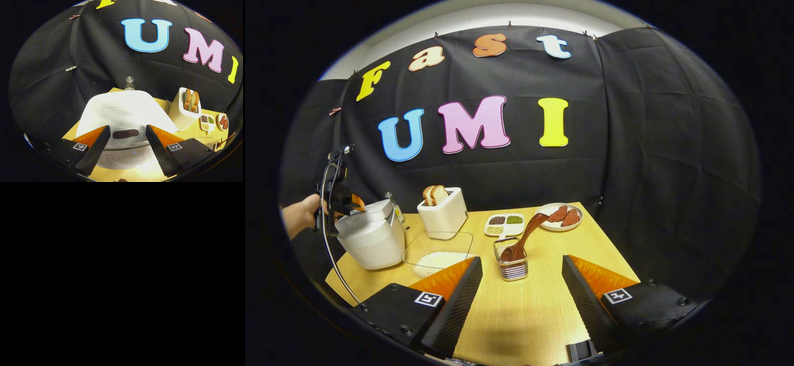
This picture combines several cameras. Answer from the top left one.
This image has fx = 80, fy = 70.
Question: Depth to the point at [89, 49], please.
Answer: 52.9 centimeters

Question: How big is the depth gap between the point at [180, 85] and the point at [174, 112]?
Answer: 12.0 centimeters

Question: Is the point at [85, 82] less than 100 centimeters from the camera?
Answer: Yep

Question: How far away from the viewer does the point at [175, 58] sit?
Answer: 35.9 centimeters

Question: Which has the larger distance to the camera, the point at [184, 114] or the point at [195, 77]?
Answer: The point at [195, 77]

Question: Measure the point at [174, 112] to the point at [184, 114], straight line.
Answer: 8.9 centimeters

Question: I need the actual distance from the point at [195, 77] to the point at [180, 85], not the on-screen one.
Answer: 13.0 centimeters

